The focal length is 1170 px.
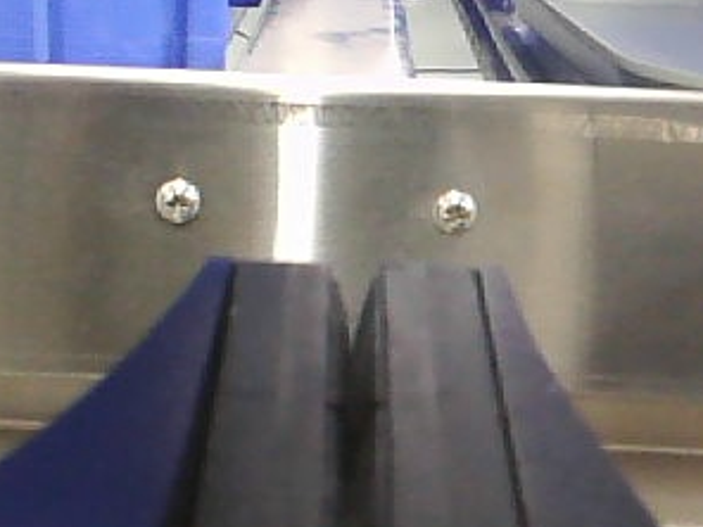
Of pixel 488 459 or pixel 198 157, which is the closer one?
pixel 488 459

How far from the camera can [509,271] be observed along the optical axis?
0.798ft

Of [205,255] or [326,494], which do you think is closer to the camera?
[326,494]

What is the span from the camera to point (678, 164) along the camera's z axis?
23.6 centimetres

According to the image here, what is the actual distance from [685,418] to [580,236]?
0.146 ft

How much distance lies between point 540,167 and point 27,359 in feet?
0.367

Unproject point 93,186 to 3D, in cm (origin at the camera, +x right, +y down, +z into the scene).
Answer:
(-5.3, -1.6, 23.9)

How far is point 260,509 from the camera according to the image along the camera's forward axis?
0.082m

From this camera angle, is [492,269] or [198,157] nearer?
[492,269]

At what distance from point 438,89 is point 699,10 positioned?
0.966 ft

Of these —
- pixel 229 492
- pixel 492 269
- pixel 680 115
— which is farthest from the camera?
pixel 680 115

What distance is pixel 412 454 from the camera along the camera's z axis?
0.286 feet

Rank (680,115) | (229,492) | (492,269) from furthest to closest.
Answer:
1. (680,115)
2. (492,269)
3. (229,492)

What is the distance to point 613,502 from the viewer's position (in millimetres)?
84

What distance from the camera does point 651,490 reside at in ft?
0.843

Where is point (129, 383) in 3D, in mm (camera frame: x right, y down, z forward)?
(-17, 9, 92)

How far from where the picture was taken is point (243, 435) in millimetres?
89

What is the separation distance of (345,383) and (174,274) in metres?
0.151

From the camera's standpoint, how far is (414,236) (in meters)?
0.243

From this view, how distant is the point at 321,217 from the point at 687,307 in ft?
0.250

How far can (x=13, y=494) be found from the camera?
0.252 ft

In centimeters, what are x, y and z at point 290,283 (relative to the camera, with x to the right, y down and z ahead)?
(-0.6, 0.2, 11.0)
